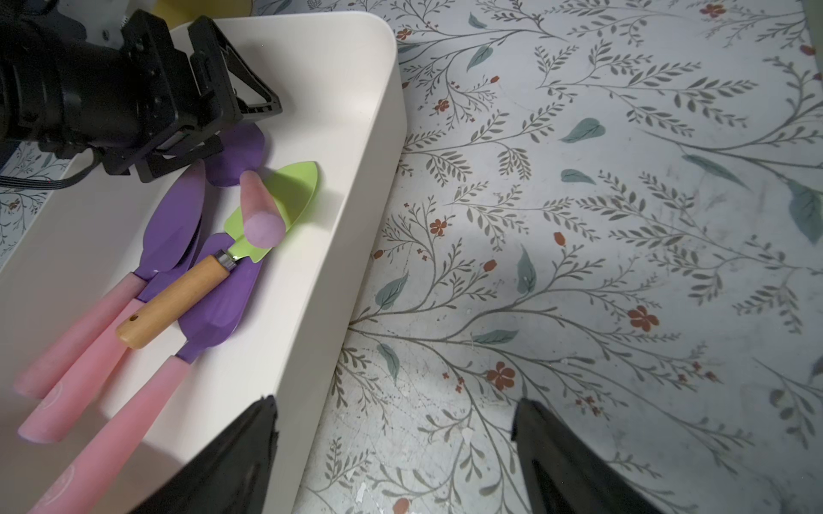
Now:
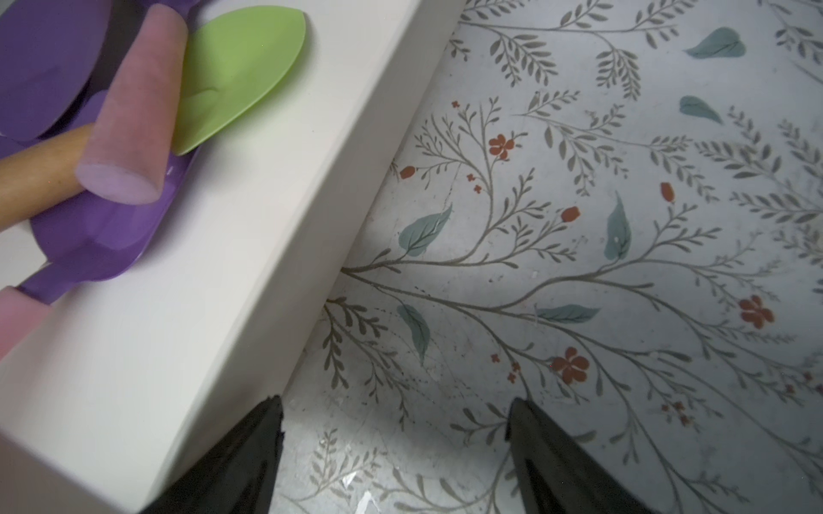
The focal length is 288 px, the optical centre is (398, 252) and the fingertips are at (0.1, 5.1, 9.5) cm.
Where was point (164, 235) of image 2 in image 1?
[247, 315]
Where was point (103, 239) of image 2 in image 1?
[215, 321]
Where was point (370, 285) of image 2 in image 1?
[358, 332]
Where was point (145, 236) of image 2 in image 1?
[238, 315]
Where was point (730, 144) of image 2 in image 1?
[603, 196]
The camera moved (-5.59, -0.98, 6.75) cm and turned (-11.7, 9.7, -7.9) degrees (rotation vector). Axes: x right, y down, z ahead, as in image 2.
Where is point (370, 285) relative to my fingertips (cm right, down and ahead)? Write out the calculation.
Match in image 1: (358, 332)
Lens distortion: small
Corrected for the turn = (358, 332) rotated by (11.7, -9.7, 7.9) degrees = (302, 264)
Parallax in x = 302 - 370 = -68 px
Pixels from centre = 302 - 398 = -96 px
Depth = (focal length · move right - pixels from centre · move ahead) / parallax = (288 · (-5.59) - (-96) · 6.75) / (-68) = (-1609.92 - (-648)) / (-68) = -961.92 / (-68) = 14.1 cm
Right of the camera = (x - centre x) · depth / focal length = (370 - 398) · 14.1 / 288 = -1.4 cm
Down from the camera = (y - centre y) · depth / focal length = (285 - 252) · 14.1 / 288 = 1.6 cm
From the fingertips = (right, down, depth) - fingertips = (-1.4, 1.6, 14.1) - (0.1, 5.1, 9.5) = (-1.5, -3.5, 4.6) cm
Between the fingers? no
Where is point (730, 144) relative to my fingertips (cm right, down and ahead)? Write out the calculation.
Match in image 1: (603, 196)
Lens distortion: small
Corrected for the turn = (603, 196) rotated by (11.7, -9.7, 7.9) degrees = (554, 166)
Parallax in x = 554 - 730 = -176 px
Pixels from centre = 554 - 398 = 156 px
Depth = (focal length · move right - pixels from centre · move ahead) / parallax = (288 · (-5.59) - 156 · 6.75) / (-176) = (-1609.92 - 1053) / (-176) = -2662.92 / (-176) = 15.1 cm
Right of the camera ≈ 17.4 cm
Down from the camera ≈ -5.3 cm
From the fingertips = (right, down, depth) - fingertips = (17.4, -5.3, 15.1) - (0.1, 5.1, 9.5) = (17.3, -10.4, 5.6) cm
Between the fingers? no
